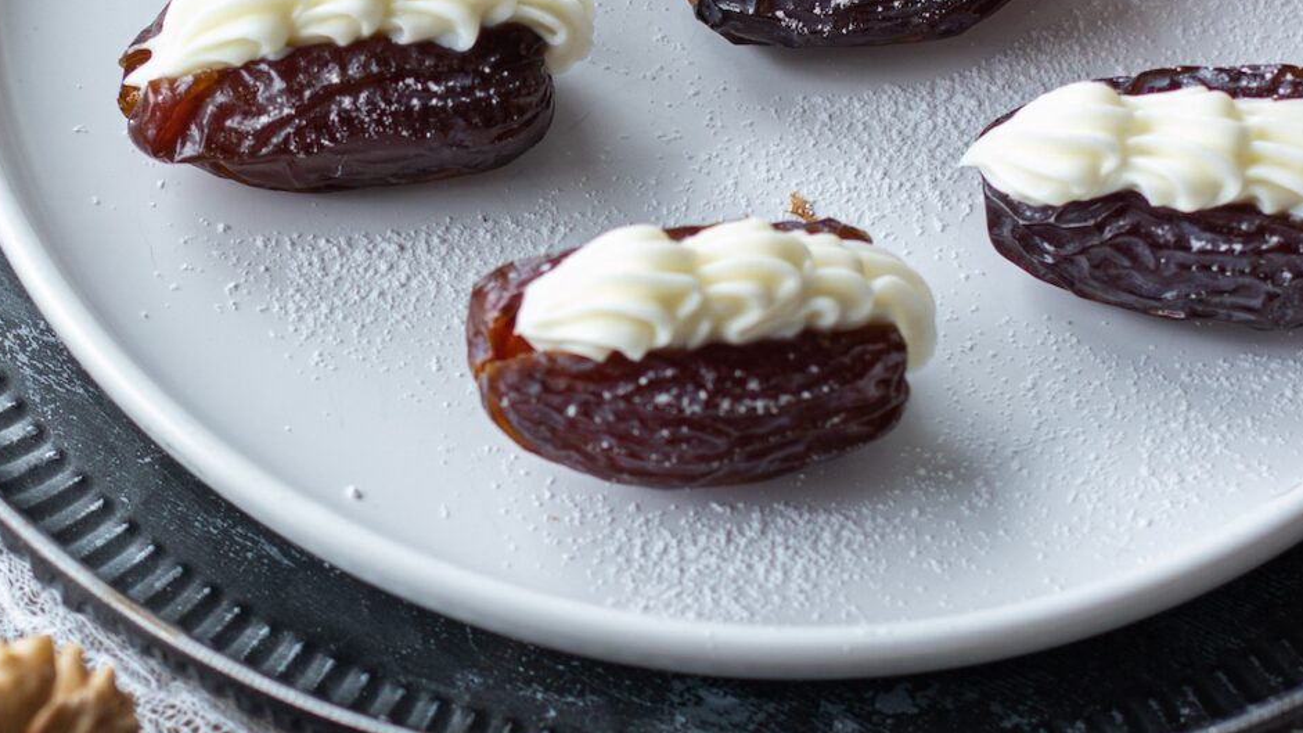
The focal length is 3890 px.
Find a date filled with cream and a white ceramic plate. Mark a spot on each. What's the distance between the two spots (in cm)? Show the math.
Date filled with cream: pixel (353, 63), depth: about 47.2 cm
White ceramic plate: pixel (694, 119), depth: about 49.6 cm
Difference across the image: about 4.3 cm
Depth difference = 49.6 - 47.2 = 2.4 cm
Distance = sqrt(difference across the image^2 + depth difference^2) = sqrt(4.3^2 + 2.4^2) = 4.9 cm
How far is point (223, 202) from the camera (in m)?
0.482
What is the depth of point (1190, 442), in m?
0.467
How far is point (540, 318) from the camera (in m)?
0.451
